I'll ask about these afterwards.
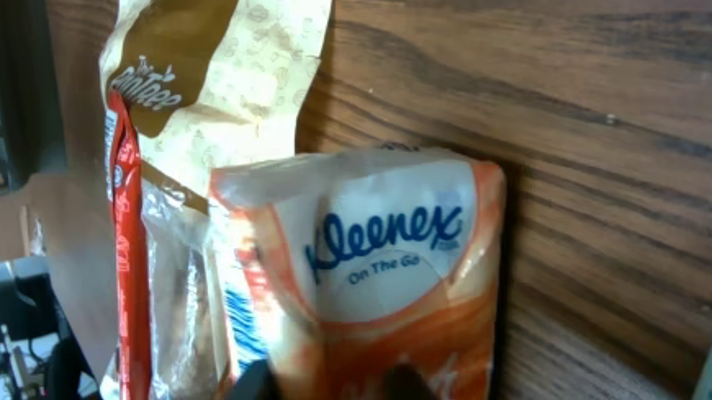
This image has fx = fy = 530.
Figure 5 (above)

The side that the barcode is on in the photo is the left.
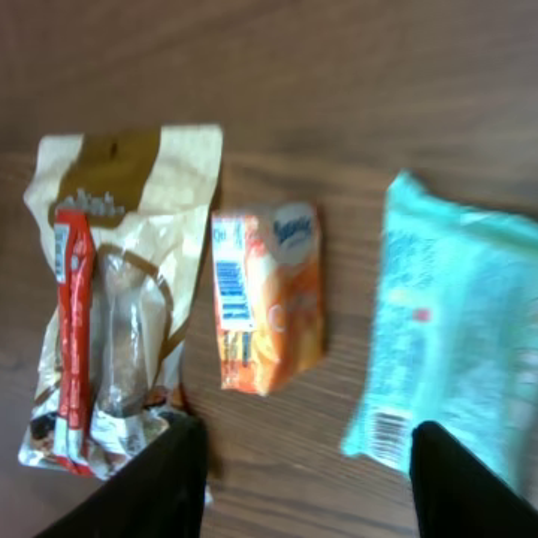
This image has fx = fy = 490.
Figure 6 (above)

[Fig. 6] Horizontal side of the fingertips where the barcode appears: right
